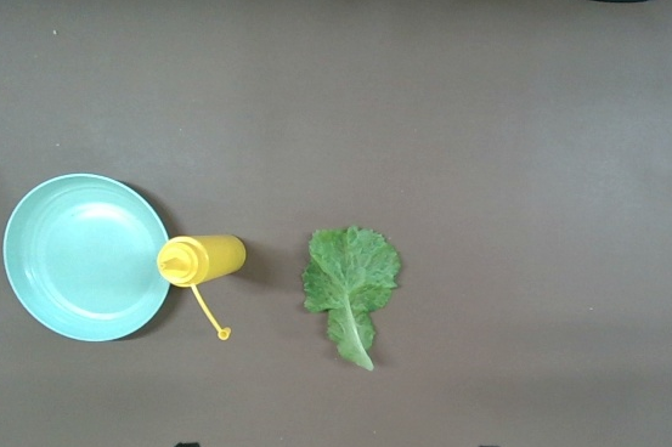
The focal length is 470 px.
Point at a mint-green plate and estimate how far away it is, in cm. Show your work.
Location: (84, 238)
Endpoints: (86, 174), (86, 339)
Span in pixels = 339 - 174 = 165 px
True span ~ 19.8 cm
Distance from the camera = focal length * true span / span in pixels = 470 * 19.8 / 165 = 56.4 cm
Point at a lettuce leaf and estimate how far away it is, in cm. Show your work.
Location: (349, 277)
Endpoints: (330, 339), (363, 229)
Span in pixels = sqrt((363 - 330)**2 + (339 - 229)**2) = 115 px
True span ~ 14.1 cm
Distance from the camera = focal length * true span / span in pixels = 470 * 14.1 / 115 = 57.6 cm
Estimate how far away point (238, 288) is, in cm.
58.2
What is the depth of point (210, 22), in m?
0.54
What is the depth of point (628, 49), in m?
0.54
